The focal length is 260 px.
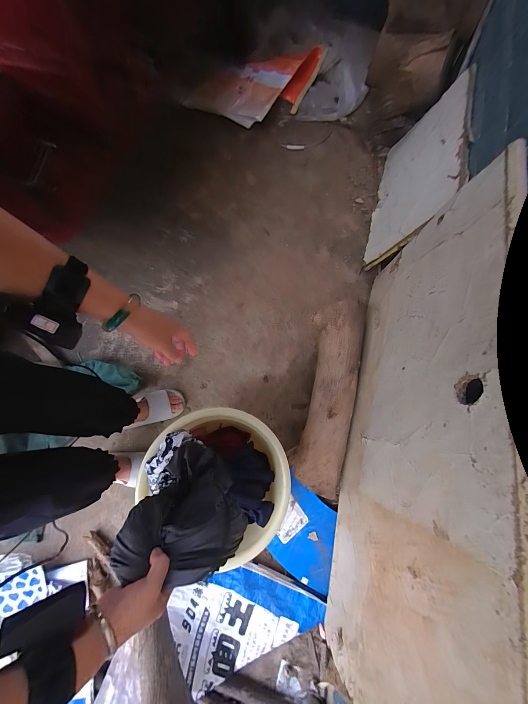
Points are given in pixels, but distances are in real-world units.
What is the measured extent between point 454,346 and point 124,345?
3.412 feet

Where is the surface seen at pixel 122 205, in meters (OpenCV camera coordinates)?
(-0.610, -0.635, 1.138)

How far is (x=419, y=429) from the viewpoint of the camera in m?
0.548

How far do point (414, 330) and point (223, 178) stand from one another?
3.978 feet

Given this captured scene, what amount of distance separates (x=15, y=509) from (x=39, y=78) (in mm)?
1185

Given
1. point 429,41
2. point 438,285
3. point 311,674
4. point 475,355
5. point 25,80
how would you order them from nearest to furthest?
1. point 475,355
2. point 438,285
3. point 311,674
4. point 25,80
5. point 429,41

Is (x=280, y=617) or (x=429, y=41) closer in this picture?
(x=280, y=617)

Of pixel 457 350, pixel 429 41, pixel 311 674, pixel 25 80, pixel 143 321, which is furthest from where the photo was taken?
pixel 429 41

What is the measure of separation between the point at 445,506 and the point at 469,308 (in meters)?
0.369

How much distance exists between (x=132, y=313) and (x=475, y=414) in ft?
1.811

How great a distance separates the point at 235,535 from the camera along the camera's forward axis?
0.413 m

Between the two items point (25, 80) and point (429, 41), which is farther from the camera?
point (429, 41)

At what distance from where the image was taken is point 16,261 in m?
0.271

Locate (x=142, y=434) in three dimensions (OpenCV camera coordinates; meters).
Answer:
(-0.425, 0.291, 0.925)

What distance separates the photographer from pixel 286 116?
127.4 cm

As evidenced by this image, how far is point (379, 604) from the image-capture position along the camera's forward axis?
51.7 centimetres

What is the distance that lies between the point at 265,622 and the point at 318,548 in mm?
243

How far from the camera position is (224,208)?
118.2 centimetres

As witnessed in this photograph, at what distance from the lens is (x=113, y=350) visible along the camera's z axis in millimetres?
1014

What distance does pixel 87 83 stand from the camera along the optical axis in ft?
2.692

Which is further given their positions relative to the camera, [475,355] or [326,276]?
[326,276]

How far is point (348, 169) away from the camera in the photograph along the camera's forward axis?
124.1 cm

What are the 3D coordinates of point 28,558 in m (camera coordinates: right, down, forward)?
(-0.697, 0.612, 0.780)
